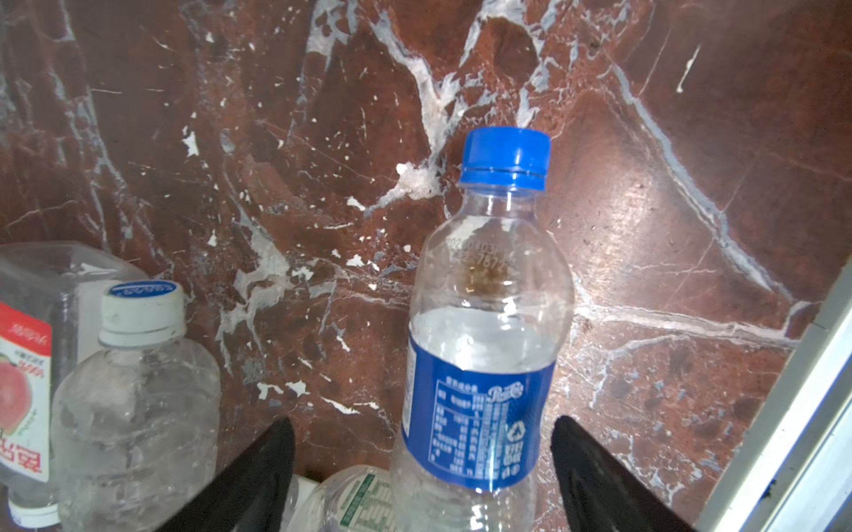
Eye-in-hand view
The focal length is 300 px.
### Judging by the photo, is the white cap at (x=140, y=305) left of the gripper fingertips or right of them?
left

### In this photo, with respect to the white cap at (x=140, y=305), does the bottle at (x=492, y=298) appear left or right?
right

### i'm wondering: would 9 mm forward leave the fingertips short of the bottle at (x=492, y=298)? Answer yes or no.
yes

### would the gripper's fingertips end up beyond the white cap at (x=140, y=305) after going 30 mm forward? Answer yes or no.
no

